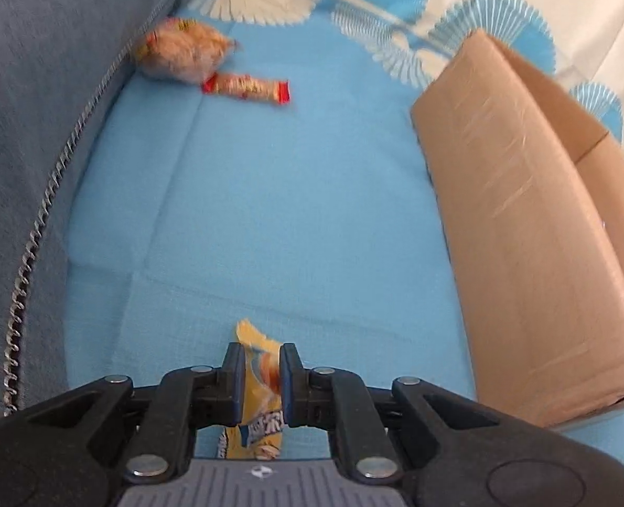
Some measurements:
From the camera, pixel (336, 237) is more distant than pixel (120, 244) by sixty-seven millimetres.
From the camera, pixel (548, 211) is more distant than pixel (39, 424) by one hundred sixty millimetres.
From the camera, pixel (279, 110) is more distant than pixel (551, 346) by one hundred twelve millimetres.
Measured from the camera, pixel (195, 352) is one hundred eighty-eight millimetres away.
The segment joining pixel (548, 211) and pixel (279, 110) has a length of two hundred twenty-seven millimetres.
